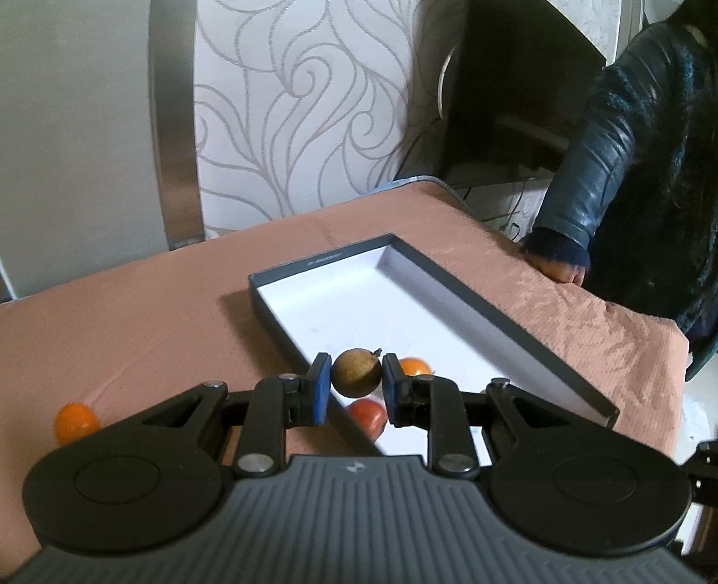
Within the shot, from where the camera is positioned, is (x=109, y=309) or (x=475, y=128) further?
(x=475, y=128)

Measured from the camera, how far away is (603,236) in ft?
1.753

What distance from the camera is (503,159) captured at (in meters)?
0.743

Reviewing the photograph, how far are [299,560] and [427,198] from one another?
2.029ft

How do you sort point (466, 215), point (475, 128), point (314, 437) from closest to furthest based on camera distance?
1. point (314, 437)
2. point (466, 215)
3. point (475, 128)

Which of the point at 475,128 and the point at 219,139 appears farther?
the point at 475,128

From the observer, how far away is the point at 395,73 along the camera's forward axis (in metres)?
0.550

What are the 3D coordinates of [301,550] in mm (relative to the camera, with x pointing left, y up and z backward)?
(8, -37, -38)

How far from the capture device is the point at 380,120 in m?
0.599

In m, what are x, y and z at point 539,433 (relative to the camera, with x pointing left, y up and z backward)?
(-0.040, -0.032, -0.063)

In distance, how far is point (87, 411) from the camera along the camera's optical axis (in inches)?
7.00

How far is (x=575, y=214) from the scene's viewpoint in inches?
15.92

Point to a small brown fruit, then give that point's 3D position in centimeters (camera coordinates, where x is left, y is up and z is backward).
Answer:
(356, 373), at (0.1, -3.6, -14.6)

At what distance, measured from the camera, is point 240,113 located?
444mm

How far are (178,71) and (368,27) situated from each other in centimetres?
34.3

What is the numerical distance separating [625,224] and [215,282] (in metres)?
0.676

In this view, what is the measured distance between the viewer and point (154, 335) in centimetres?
27.6

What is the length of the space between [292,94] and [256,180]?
0.156m
